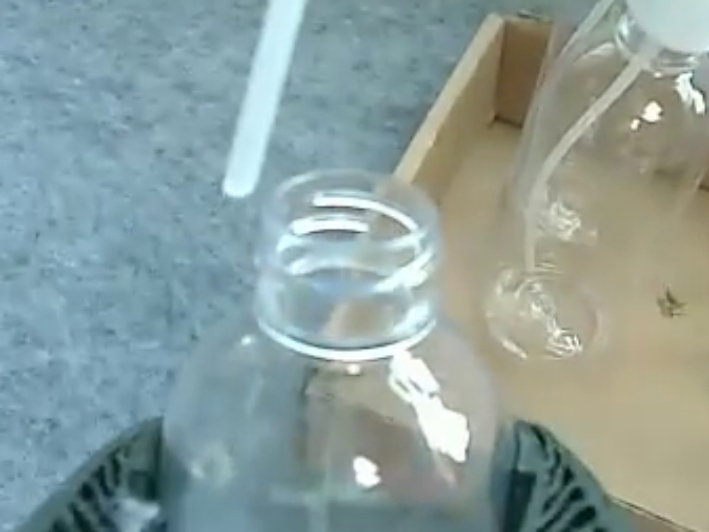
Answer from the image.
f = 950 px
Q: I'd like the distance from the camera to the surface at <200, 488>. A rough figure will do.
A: The camera is 11 centimetres from the surface at <200, 488>.
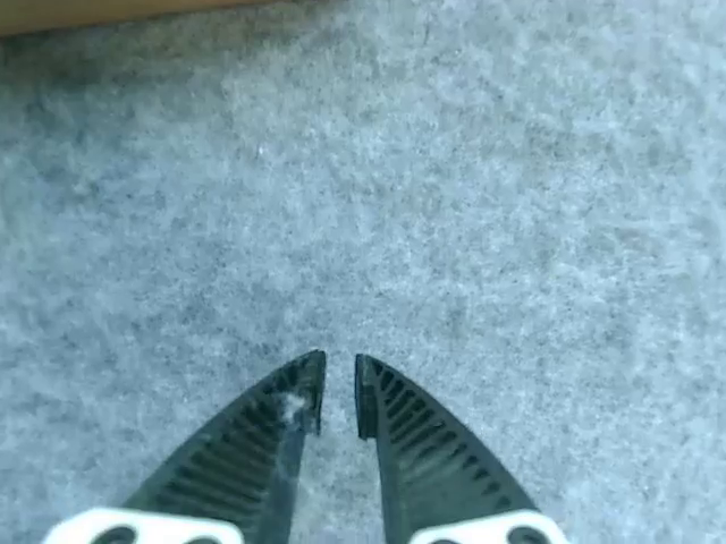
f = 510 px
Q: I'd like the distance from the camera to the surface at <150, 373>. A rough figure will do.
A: The camera is 13 centimetres from the surface at <150, 373>.
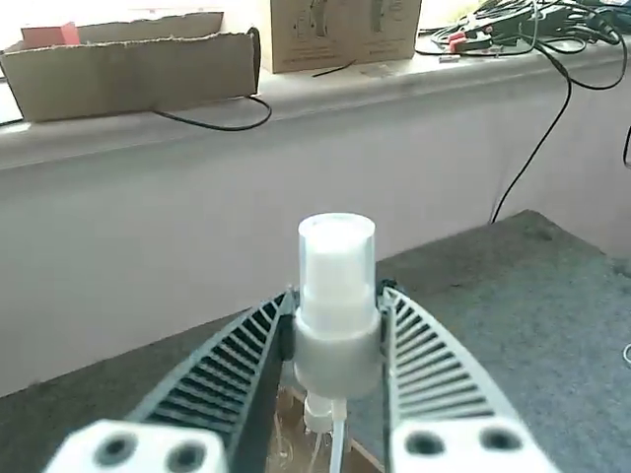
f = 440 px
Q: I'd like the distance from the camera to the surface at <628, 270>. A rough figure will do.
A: The camera is 62 centimetres from the surface at <628, 270>.
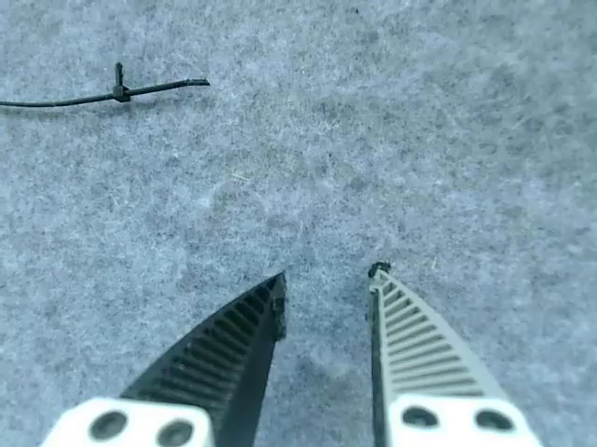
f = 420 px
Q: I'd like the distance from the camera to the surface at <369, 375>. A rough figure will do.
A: The camera is 13 centimetres from the surface at <369, 375>.
